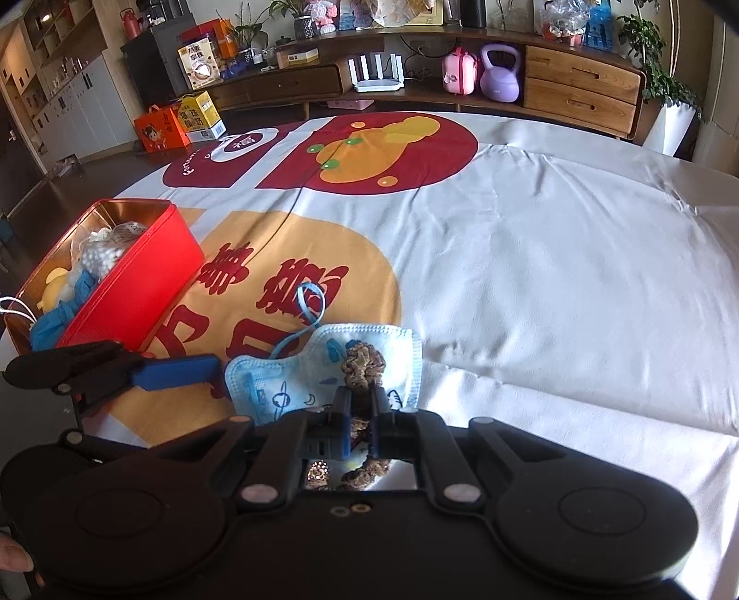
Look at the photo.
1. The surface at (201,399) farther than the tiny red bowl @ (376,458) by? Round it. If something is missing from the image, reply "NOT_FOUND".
NOT_FOUND
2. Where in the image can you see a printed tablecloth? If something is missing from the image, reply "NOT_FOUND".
(531,259)
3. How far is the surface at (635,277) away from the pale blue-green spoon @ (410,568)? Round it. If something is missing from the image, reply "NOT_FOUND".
NOT_FOUND
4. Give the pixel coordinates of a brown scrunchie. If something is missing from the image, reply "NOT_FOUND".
(361,365)
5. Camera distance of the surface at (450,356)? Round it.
7 inches
